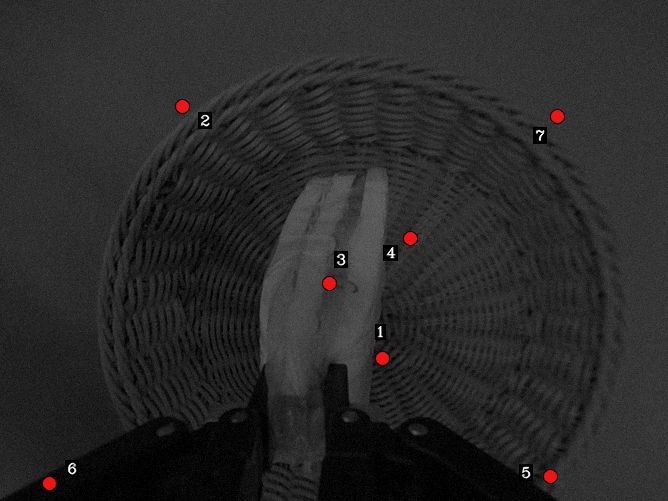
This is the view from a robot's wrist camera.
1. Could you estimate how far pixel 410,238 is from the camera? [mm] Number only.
257
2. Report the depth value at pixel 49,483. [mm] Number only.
90
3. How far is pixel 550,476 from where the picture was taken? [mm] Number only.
227
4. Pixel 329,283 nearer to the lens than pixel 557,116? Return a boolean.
True
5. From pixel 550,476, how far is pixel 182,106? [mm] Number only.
317
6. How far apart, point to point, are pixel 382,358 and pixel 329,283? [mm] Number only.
120
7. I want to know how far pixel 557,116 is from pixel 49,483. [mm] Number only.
299
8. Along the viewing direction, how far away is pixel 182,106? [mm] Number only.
266
